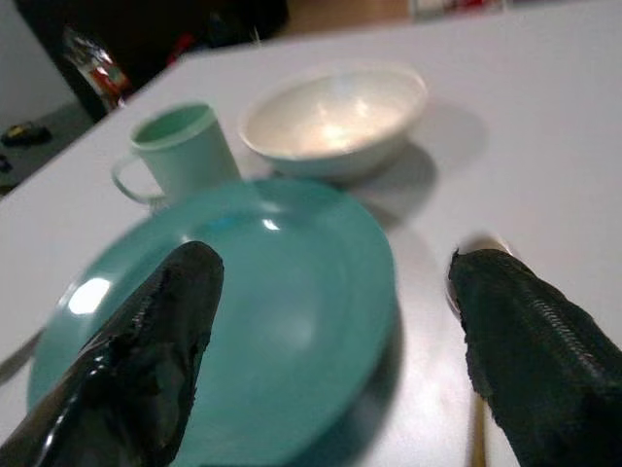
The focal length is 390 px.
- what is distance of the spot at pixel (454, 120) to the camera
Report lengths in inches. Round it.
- It's about 15 in away.
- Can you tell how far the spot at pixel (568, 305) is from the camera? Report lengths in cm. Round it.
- 7 cm.
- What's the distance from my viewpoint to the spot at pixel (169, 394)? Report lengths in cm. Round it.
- The depth is 7 cm.
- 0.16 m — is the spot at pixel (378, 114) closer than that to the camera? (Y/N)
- N
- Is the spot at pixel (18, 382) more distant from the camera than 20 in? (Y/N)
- N
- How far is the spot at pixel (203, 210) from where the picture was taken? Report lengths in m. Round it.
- That's 0.33 m.
